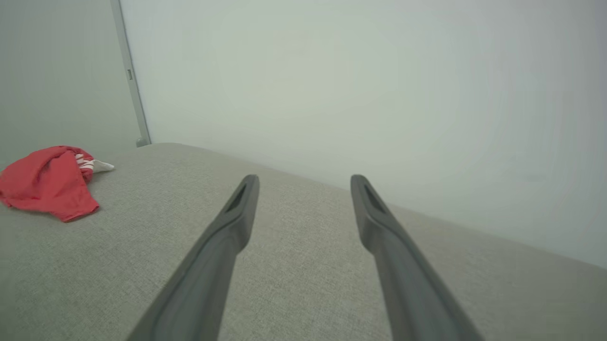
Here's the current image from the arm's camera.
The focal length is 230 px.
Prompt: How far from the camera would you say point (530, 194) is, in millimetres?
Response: 458 millimetres

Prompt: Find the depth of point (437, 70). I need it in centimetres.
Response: 46.0 centimetres

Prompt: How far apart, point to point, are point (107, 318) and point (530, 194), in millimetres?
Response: 714 millimetres

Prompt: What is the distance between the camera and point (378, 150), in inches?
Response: 22.4 inches

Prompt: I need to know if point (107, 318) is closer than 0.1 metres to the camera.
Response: No

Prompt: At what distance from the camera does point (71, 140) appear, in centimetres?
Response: 75.0 centimetres

